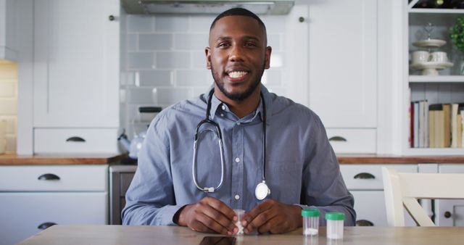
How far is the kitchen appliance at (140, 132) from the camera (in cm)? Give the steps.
Edges: (157, 106), (131, 158)
True size ≈ 36.5 cm
Apparent size = √((157 − 131)² + (158 − 106)²) = 58 px
Focal length ≈ 460 px
Depth = focal length × true size / apparent size = 460 × 36.5 / 58 = 289.5 cm
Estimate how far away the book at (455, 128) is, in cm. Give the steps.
Edges: (456, 103), (456, 147)
True size ≈ 26.2 cm
Apparent size = 147 − 103 = 44 px
Depth = focal length × true size / apparent size = 460 × 26.2 / 44 = 273.9 cm
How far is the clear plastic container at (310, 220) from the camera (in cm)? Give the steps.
Edges: (310, 208), (310, 236)
True size ≈ 6.3 cm
Apparent size = 236 − 208 = 28 px
Depth = focal length × true size / apparent size = 460 × 6.3 / 28 = 103.5 cm
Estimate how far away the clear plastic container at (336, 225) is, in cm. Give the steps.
Edges: (335, 211), (335, 239)
True size ≈ 6.1 cm
Apparent size = 239 − 211 = 28 px
Depth = focal length × true size / apparent size = 460 × 6.1 / 28 = 100.2 cm
